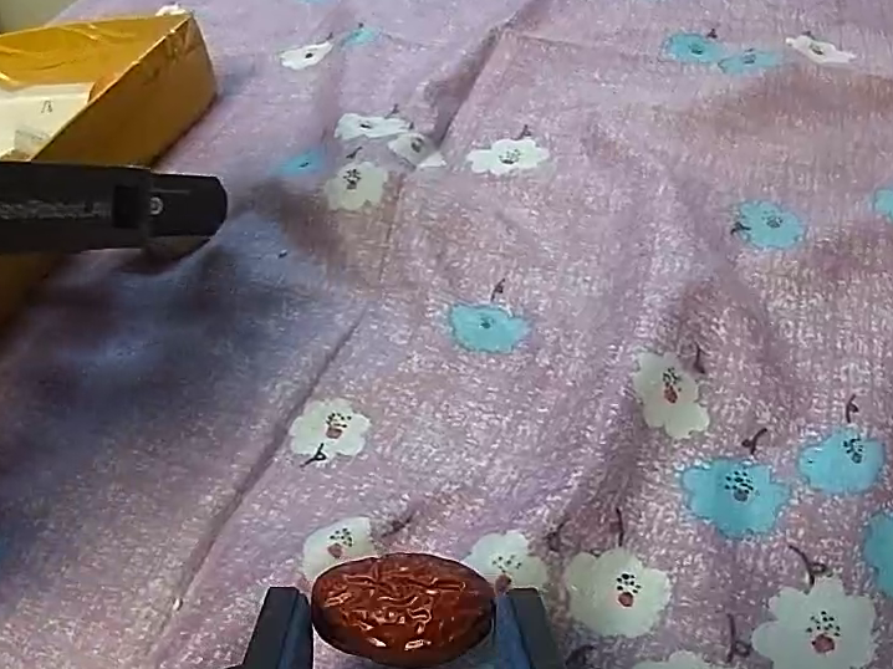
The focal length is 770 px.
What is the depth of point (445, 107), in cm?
24.6
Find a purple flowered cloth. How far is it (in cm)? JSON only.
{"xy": [823, 297], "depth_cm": 16.7}
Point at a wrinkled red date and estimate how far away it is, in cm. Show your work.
Location: (416, 612)
Edges: (402, 552), (402, 667)
Size in pixels = 667 - 552 = 115 px
Physical size ≈ 1.9 cm
Distance from the camera = focal length × physical size / size in pixels = 770 × 1.9 / 115 = 12.7 cm
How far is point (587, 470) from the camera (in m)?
0.15
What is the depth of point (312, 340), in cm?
20.1
